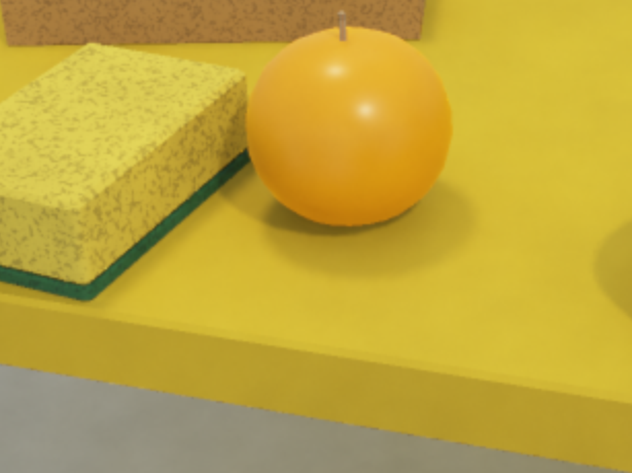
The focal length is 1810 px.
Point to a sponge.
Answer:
[81,169]

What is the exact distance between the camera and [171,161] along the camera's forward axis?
642 millimetres

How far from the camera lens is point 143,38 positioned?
31.10 inches

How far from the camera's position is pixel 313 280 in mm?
617

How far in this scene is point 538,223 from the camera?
25.12 inches

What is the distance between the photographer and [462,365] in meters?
0.567
